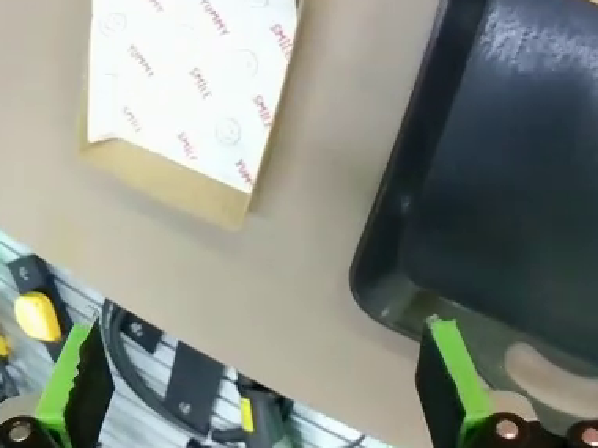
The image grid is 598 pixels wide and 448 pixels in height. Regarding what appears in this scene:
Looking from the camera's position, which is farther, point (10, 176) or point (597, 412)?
point (10, 176)

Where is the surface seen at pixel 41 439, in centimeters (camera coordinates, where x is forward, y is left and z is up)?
(8.7, 4.4, -3.8)

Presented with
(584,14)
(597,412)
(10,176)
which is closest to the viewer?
(584,14)

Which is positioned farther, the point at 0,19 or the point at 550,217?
the point at 0,19

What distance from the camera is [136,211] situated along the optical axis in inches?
15.57

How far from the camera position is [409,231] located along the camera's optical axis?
0.318m

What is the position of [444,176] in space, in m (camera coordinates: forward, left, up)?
(0.301, -0.079, 0.025)

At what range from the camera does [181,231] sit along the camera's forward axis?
1.269 ft

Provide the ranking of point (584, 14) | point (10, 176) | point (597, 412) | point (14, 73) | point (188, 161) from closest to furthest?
point (584, 14)
point (597, 412)
point (188, 161)
point (14, 73)
point (10, 176)

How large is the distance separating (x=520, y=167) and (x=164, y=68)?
0.221 meters

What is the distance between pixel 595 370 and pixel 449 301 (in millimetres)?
104

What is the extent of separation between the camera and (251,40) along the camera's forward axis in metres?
0.319

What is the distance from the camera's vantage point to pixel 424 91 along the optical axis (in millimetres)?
268

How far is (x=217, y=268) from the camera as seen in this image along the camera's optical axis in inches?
15.17

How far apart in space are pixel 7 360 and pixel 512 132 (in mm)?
777

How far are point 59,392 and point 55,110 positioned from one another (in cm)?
33.8

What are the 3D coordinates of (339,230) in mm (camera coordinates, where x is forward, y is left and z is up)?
(342, -24, -4)

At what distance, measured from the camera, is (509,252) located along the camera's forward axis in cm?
30.3

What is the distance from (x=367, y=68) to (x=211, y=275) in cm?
17.8

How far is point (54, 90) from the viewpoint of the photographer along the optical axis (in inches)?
15.21

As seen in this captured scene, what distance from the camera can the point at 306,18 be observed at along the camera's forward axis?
0.306 metres

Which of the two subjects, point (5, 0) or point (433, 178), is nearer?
point (433, 178)

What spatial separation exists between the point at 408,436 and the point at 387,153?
19.9 centimetres
